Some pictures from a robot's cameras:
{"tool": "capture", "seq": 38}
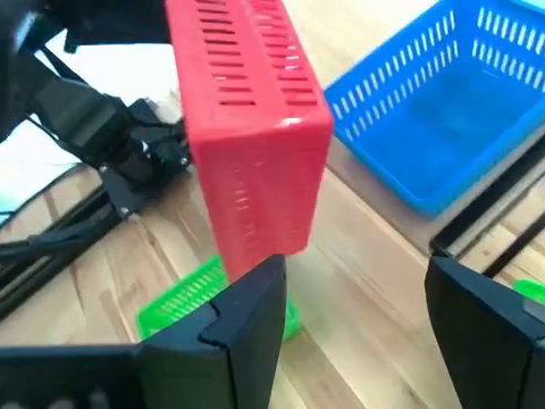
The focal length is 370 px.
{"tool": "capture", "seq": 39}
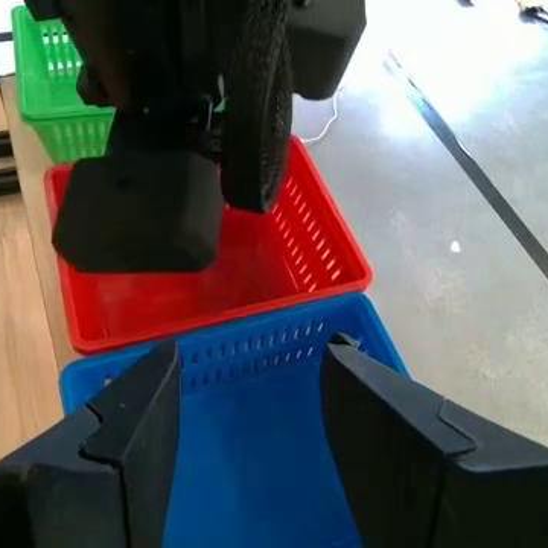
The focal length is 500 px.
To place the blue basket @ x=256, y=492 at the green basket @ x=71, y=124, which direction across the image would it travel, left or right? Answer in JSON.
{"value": "left"}

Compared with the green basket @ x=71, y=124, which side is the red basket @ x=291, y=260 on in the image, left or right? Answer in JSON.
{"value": "right"}

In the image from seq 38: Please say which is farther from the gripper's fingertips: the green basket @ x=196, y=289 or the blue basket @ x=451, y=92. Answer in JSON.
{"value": "green basket"}

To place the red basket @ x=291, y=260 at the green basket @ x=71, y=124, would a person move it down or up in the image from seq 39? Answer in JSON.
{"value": "up"}

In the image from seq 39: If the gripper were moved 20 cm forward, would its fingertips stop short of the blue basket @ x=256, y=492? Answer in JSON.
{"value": false}

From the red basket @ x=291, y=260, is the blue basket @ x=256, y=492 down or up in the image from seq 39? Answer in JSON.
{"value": "down"}

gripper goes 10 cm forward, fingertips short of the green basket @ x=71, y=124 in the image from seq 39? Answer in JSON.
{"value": true}

